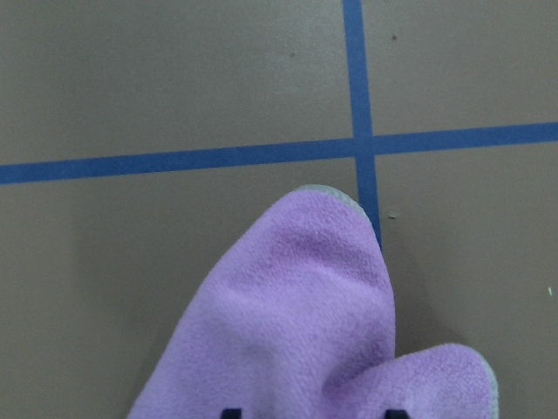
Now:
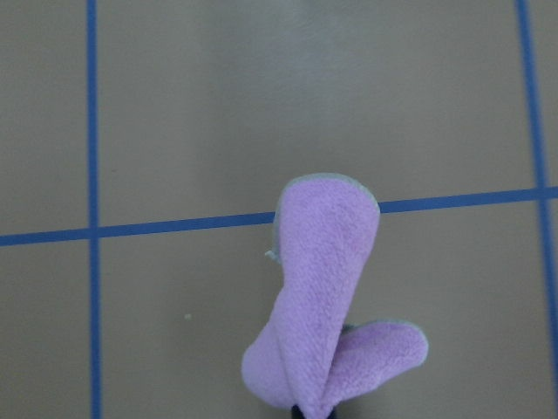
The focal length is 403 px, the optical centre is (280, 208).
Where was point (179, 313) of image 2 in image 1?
[526, 289]
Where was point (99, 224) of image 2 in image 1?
[371, 133]
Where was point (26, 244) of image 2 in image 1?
[232, 168]
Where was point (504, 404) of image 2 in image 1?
out of view
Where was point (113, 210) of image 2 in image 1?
[397, 108]
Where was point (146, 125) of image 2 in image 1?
out of view
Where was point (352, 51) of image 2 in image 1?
out of view
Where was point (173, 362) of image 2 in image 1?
[518, 375]
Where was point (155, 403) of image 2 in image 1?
out of view
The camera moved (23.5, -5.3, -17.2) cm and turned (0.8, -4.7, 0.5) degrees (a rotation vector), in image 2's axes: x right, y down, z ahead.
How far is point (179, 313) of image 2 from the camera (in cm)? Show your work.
Match in image 1: (526, 289)
Lens distortion: small
Without the rotation = (526, 289) rotated by (-0.8, 4.7, -0.5) degrees = (576, 297)
Disparity in x = 576 - 179 = 397 px
Pixels from centre = 576 - 280 = 296 px
Depth = (focal length * move right - pixels from centre * move ahead) / disparity = (403 * 23.5 - 296 * (-17.2)) / 397 = (9470.5 - (-5091.2)) / 397 = 14561.7 / 397 = 36.7 cm
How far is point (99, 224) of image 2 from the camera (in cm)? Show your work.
Match in image 1: (371, 133)
Lens distortion: small
Without the rotation = (371, 133) rotated by (-0.8, 4.7, -0.5) degrees = (406, 136)
Disparity in x = 406 - 99 = 307 px
Pixels from centre = 406 - 280 = 126 px
Depth = (focal length * move right - pixels from centre * move ahead) / disparity = (403 * 23.5 - 126 * (-17.2)) / 307 = (9470.5 - (-2167.2)) / 307 = 11637.7 / 307 = 37.9 cm
